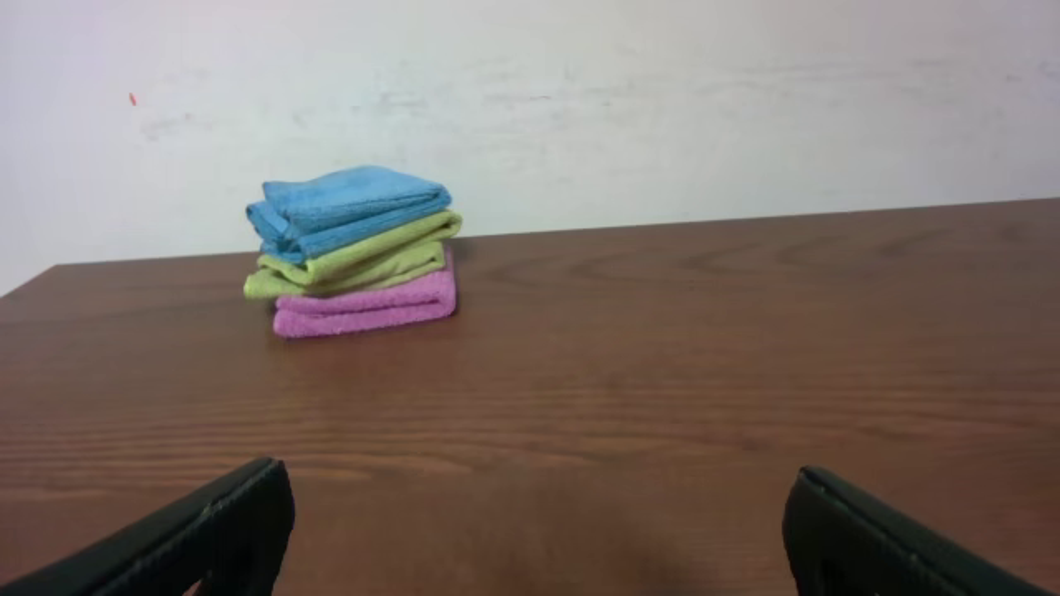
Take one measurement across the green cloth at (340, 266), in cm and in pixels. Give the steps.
Real size: about 17.8 cm
Endpoints: (244, 291), (440, 242)
Size in the image = sqrt((440 - 244)^2 + (291 - 242)^2) = 202 px
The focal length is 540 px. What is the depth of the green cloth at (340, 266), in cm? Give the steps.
Distance from the camera = focal length * real size / size in the image = 540 * 17.8 / 202 = 47.6 cm
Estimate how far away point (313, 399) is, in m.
0.391
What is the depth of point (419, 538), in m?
0.284
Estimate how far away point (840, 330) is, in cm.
42.3
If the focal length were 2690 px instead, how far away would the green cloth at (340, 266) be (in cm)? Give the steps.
Distance from the camera = focal length * real size / size in the image = 2690 * 17.8 / 202 = 237.0 cm
